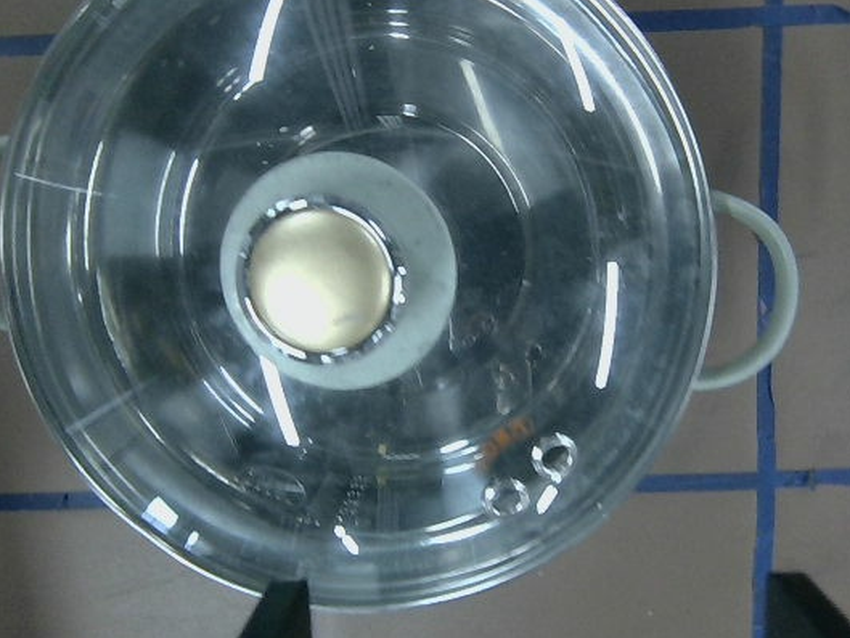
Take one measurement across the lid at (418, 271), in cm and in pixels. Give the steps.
Actual size ≈ 24.3 cm
Edges: (5, 271), (712, 271)
Size in the image = 712 − 5 = 707 px
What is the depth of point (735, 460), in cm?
40.4
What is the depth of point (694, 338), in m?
0.262
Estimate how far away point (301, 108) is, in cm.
30.3
